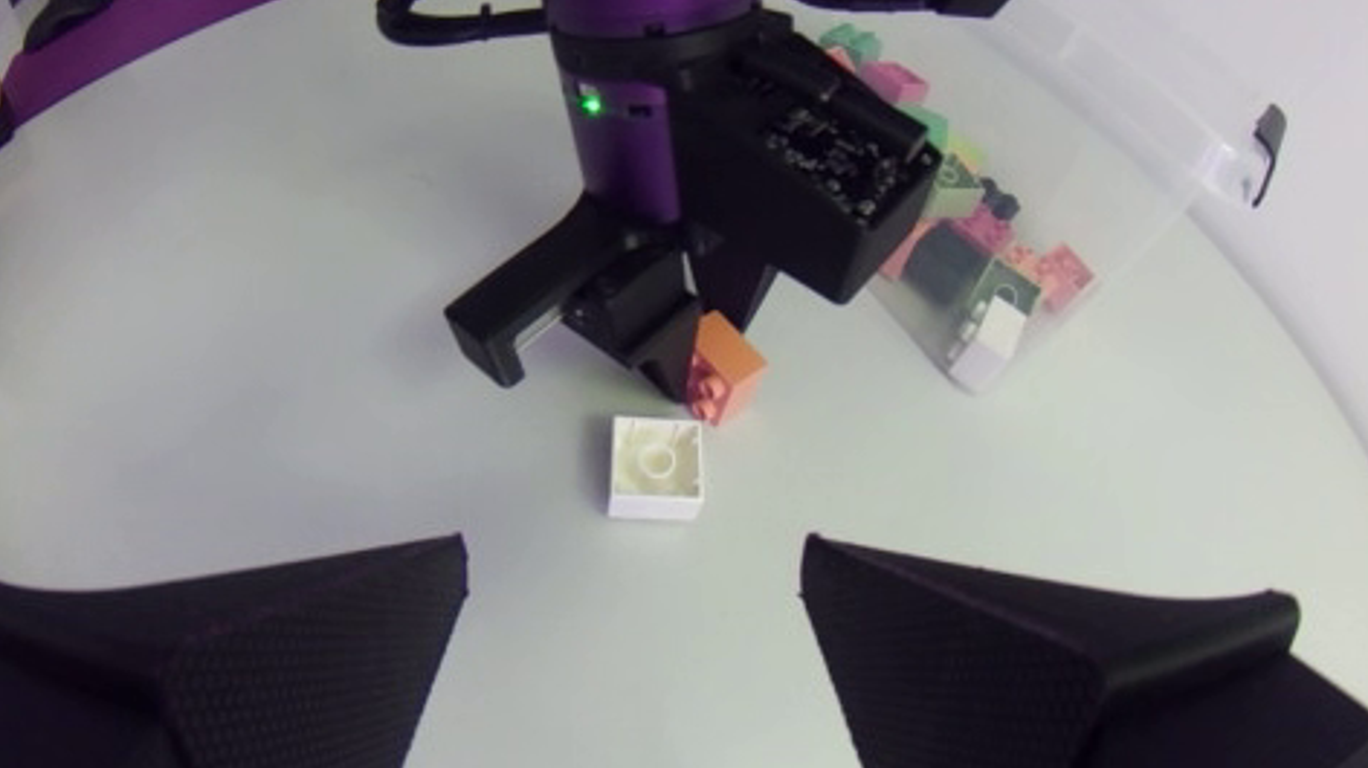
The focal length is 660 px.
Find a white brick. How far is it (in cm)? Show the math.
Position in the image: (656, 462)
Edge pixels: (654, 519), (660, 417)
Span in pixels = √((660 - 654)² + (519 - 417)²) = 102 px
Actual span ≈ 3.6 cm
Depth = focal length × actual span / span in pixels = 660 × 3.6 / 102 = 23.3 cm
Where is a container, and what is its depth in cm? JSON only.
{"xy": [1134, 184], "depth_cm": 16.1}
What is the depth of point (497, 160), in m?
0.341
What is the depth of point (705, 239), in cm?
17.6
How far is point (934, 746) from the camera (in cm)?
6.4
